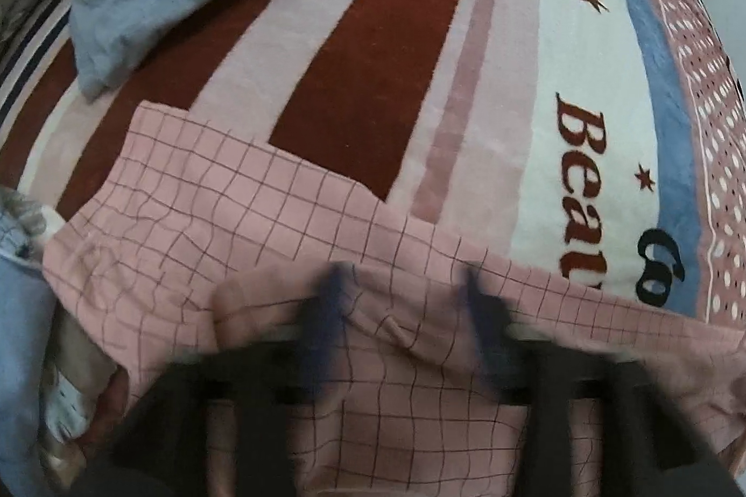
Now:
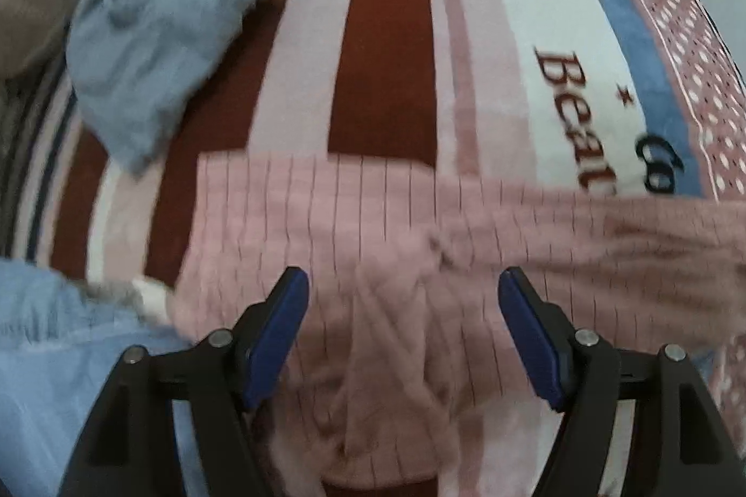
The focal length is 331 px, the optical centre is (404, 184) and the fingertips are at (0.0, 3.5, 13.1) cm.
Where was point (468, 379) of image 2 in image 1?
[336, 457]
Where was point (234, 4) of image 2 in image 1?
out of view
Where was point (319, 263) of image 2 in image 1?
[212, 257]
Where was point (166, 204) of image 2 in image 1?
[100, 137]
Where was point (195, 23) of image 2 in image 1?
out of view
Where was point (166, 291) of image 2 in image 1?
[60, 227]
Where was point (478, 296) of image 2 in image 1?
[377, 368]
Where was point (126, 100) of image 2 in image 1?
[102, 18]
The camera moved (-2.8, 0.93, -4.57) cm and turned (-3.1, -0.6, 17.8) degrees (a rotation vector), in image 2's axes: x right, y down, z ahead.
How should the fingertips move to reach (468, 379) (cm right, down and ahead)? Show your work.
Match in image 1: (336, 457)
Lens distortion: too large to triangulate
Depth ≈ 15.9 cm
Right of the camera ≈ 3.6 cm
Down from the camera ≈ 10.9 cm
Offset = (right, down, depth) − fingertips = (3.6, 10.9, 15.9) − (0.0, 3.5, 13.1) = (3.6, 7.4, 2.8) cm
Is that point where the fingertips would close? no
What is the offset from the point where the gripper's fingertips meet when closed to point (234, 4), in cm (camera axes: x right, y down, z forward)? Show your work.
Match in image 1: out of view, so can't triangulate
Depth ≈ 20.0 cm
Right of the camera ≈ -13.0 cm
Down from the camera ≈ -13.8 cm
Offset = (right, down, depth) − fingertips = (-13.0, -13.8, 20.0) − (0.0, 3.5, 13.1) = (-13.0, -17.3, 6.9) cm
Is that point where the fingertips would close? no
